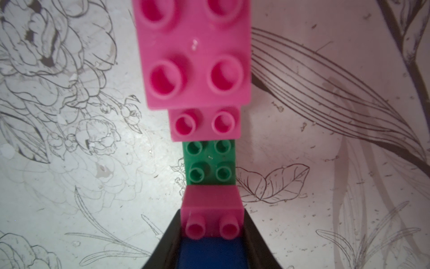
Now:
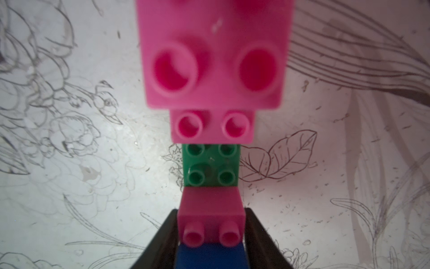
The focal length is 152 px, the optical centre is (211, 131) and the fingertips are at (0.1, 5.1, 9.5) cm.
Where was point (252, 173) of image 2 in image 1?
[248, 195]
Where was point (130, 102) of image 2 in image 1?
[151, 116]
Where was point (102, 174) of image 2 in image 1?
[114, 174]
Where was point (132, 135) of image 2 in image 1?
[148, 144]
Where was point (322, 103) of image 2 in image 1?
[316, 143]
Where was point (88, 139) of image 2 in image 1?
[109, 141]
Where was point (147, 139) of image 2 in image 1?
[161, 150]
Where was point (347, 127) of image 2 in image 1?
[336, 167]
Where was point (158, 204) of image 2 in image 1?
[159, 209]
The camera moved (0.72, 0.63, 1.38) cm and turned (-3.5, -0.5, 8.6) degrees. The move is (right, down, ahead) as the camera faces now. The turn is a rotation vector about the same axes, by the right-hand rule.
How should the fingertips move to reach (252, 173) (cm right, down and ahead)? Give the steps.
Match in image 1: (248, 195)
Lens distortion: small
With the camera's turn undone = (248, 195) rotated by (3.5, 0.5, -8.6) degrees = (257, 178)
Disparity in x = 257 - 252 = 5 px, too small to triangulate
Depth ~ 10.8 cm
Right of the camera ~ 3.0 cm
Down from the camera ~ 2.8 cm
Offset = (right, down, depth) - fingertips = (3.0, 2.8, 10.8) - (0.1, 5.1, 9.5) = (2.9, -2.3, 1.3) cm
Between the fingers? no
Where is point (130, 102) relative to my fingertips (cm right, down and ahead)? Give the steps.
Match in image 1: (151, 116)
Lens distortion: small
With the camera's turn undone = (151, 116) rotated by (3.5, 0.5, -8.6) degrees = (150, 116)
Disparity in x = 150 - 130 = 20 px
Pixels from centre = 150 - 211 = -61 px
Depth = (focal length * move right - pixels from centre * move ahead) / disparity = (152 * 0.72 - (-61) * 1.38) / 20 = (109.44 - (-84.18)) / 20 = 193.62 / 20 = 9.7 cm
Right of the camera ~ -5.2 cm
Down from the camera ~ -1.7 cm
Offset = (right, down, depth) - fingertips = (-5.2, -1.7, 9.7) - (0.1, 5.1, 9.5) = (-5.3, -6.8, 0.2) cm
Between the fingers? no
